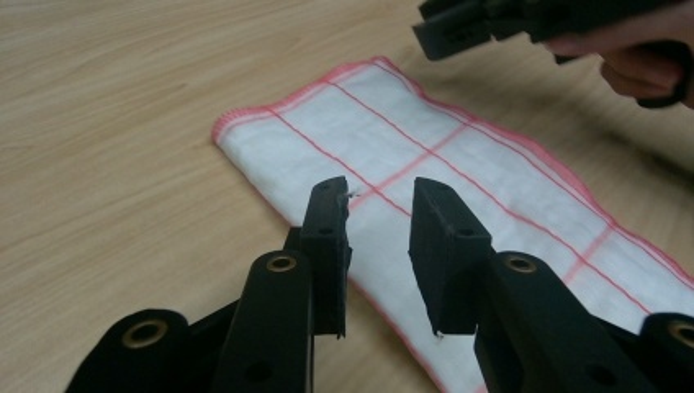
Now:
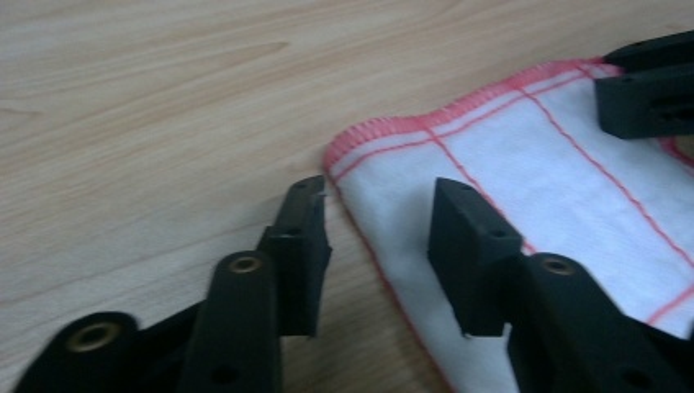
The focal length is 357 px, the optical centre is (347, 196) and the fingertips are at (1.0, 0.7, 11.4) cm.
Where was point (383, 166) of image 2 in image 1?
[244, 131]
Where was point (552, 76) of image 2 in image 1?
[347, 71]
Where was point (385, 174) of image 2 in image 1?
[247, 136]
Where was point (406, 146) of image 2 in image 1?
[256, 119]
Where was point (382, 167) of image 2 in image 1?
[243, 133]
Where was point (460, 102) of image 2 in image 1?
[292, 94]
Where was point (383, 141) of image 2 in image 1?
[242, 118]
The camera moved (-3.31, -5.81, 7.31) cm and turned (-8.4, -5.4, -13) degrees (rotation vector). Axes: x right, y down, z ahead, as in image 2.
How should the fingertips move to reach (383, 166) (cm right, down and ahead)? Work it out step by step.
Same point in image 1: (244, 131)
Lens distortion: small
With the camera's turn undone = (244, 131) rotated by (8.4, 5.4, 13) degrees = (299, 59)
Parallax in y = 59 - 166 = -107 px
Pixels from centre = 59 - 196 = -137 px
Depth = (focal length * move down - pixels from centre * move ahead) / parallax = (357 * (-5.81) - (-137) * 7.31) / (-107) = (-2074.17 - (-1001.47)) / (-107) = -1072.7 / (-107) = 10.0 cm
Right of the camera = (x - centre x) * depth / focal length = (383 - 347) * 10.0 / 357 = 1.0 cm
Down from the camera = (y - centre y) * depth / focal length = (166 - 196) * 10.0 / 357 = -0.8 cm
Offset = (right, down, depth) - fingertips = (1.0, -0.8, 10.0) - (1.0, 0.7, 11.4) = (0.0, -1.5, -1.4) cm
If I closed now, would that point be between the fingertips? no
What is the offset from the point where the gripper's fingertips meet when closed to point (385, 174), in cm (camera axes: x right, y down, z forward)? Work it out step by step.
Same point in image 1: (247, 136)
Lens distortion: small
With the camera's turn undone = (247, 136) rotated by (8.4, 5.4, 13) degrees = (301, 65)
Parallax in y = 65 - 174 = -109 px
Pixels from centre = 65 - 196 = -131 px
Depth = (focal length * move down - pixels from centre * move ahead) / parallax = (357 * (-5.81) - (-131) * 7.31) / (-109) = (-2074.17 - (-957.61)) / (-109) = -1116.56 / (-109) = 10.2 cm
Right of the camera = (x - centre x) * depth / focal length = (385 - 347) * 10.2 / 357 = 1.1 cm
Down from the camera = (y - centre y) * depth / focal length = (174 - 196) * 10.2 / 357 = -0.6 cm
Offset = (right, down, depth) - fingertips = (1.1, -0.6, 10.2) - (1.0, 0.7, 11.4) = (0.1, -1.3, -1.2) cm
If I closed now, would that point be between the fingertips? maybe
